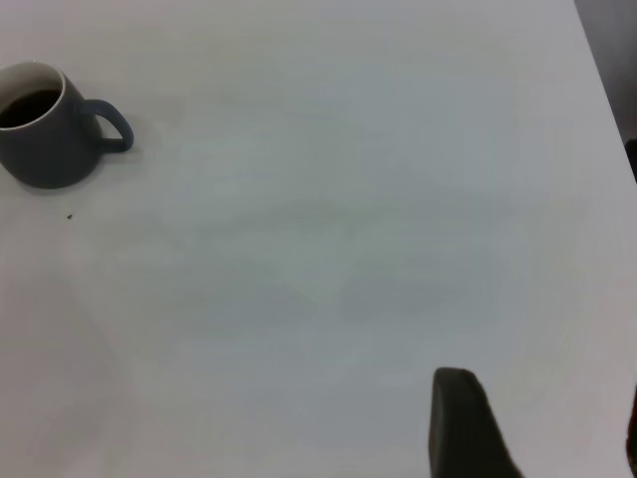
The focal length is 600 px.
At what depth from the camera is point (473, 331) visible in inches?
19.42

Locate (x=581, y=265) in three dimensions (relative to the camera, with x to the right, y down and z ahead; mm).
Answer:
(229, 18, 520)

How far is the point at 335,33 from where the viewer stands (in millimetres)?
672

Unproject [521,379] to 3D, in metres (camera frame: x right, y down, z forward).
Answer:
(0.161, 0.105, 0.472)

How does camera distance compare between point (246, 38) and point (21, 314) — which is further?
point (246, 38)

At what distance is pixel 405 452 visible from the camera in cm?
44.8

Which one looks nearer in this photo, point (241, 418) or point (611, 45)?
point (241, 418)

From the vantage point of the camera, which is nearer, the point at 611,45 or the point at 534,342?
the point at 534,342

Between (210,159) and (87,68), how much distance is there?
191 mm

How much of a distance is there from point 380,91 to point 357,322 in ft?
0.849

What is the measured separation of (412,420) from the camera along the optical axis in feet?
1.506

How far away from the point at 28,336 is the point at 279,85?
1.117 feet

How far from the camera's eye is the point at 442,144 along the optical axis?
590 millimetres

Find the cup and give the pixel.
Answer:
(44,139)

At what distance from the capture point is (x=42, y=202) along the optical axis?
0.571m

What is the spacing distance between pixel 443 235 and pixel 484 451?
0.459 m

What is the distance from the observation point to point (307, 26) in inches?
26.73

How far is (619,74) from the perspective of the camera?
46.63 inches
